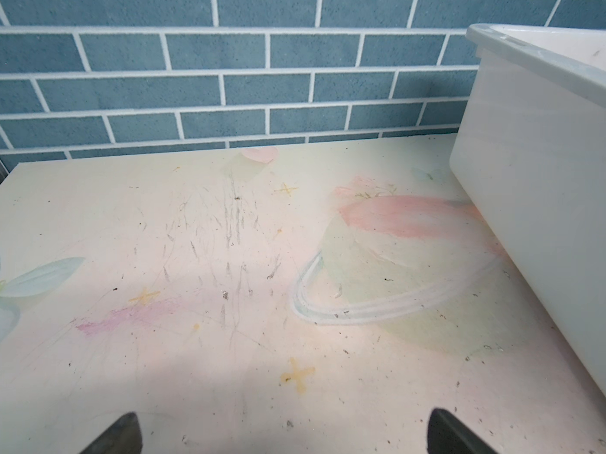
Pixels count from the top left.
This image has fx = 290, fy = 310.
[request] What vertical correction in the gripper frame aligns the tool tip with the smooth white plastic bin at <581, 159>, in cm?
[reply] The gripper should go 5.6 centimeters up.
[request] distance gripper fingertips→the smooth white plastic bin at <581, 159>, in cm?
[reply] My estimate: 23.8 centimeters.
